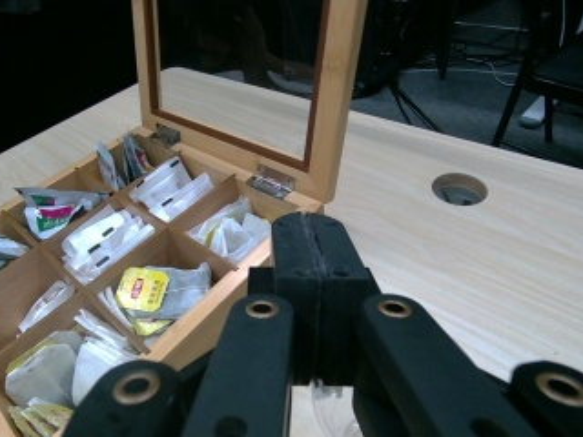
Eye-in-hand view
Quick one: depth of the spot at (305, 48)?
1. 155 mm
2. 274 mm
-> 2
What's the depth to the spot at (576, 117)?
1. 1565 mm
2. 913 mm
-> 1
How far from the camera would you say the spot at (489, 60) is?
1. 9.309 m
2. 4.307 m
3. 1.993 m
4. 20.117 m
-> 3
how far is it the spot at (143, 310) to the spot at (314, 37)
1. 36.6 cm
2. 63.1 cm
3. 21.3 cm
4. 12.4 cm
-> 3
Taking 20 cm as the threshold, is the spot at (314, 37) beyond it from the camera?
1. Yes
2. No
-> 1
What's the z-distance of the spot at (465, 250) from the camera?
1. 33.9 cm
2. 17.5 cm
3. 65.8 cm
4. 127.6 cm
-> 1
